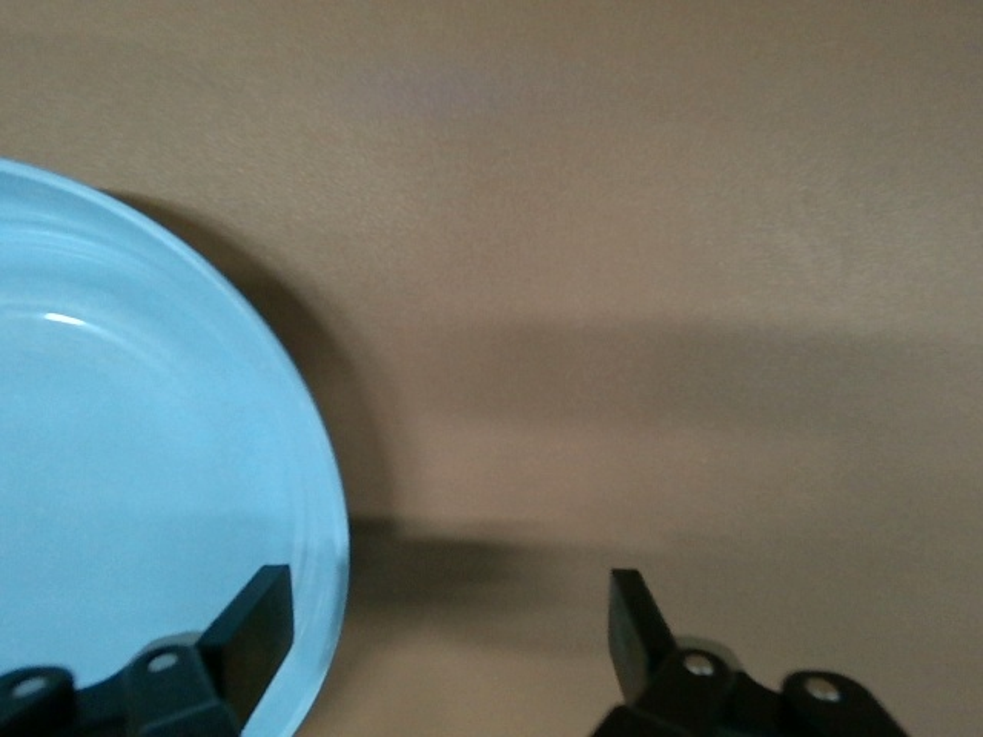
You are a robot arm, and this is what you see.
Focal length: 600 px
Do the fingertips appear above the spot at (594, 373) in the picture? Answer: No.
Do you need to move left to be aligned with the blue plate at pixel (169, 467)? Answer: Yes.
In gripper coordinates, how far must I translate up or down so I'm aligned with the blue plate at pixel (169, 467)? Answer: Up: 1.2 in.
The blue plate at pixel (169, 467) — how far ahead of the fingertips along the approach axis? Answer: Around 0.5 in.
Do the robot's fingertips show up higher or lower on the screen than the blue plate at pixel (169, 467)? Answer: Lower.
